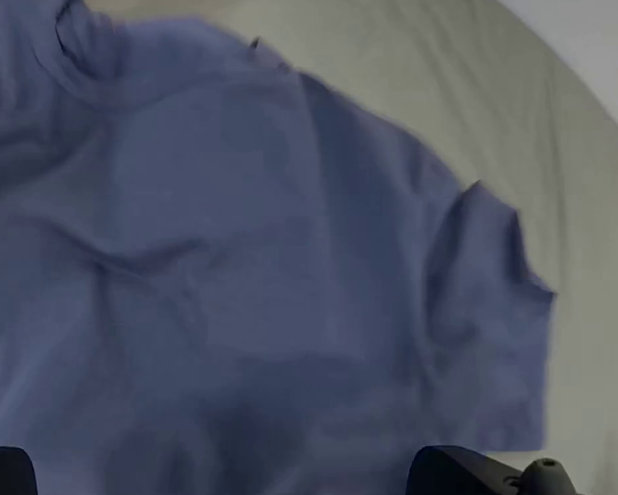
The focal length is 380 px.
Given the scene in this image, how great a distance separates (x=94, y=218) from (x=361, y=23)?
32.0cm

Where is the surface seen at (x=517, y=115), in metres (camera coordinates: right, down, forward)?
(0.254, -0.157, 0.400)

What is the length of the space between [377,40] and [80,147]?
0.947ft

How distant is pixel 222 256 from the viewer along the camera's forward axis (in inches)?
6.96

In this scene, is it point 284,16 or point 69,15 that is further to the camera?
point 284,16

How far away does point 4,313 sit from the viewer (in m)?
0.123

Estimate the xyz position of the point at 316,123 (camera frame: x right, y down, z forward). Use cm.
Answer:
(0.7, -7.9, 23.5)

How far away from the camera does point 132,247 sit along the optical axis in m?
0.158

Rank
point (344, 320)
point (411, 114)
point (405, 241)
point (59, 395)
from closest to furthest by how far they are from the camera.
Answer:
1. point (59, 395)
2. point (344, 320)
3. point (405, 241)
4. point (411, 114)

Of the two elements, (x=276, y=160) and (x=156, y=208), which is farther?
(x=276, y=160)

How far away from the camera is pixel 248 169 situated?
8.08 inches

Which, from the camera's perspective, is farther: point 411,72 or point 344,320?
point 411,72

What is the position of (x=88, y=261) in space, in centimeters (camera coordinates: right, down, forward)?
(-9.7, 0.5, 14.8)

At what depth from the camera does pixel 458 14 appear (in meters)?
0.496

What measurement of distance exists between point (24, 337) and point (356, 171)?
197mm

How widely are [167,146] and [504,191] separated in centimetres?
27.2

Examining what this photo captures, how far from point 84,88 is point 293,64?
14.9cm

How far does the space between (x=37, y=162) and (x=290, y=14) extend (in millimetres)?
251

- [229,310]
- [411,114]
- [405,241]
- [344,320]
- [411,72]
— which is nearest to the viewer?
[229,310]

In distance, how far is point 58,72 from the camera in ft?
0.598

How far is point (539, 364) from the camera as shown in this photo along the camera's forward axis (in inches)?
9.63

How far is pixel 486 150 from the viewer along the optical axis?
0.323 metres

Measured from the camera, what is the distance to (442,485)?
7.6cm
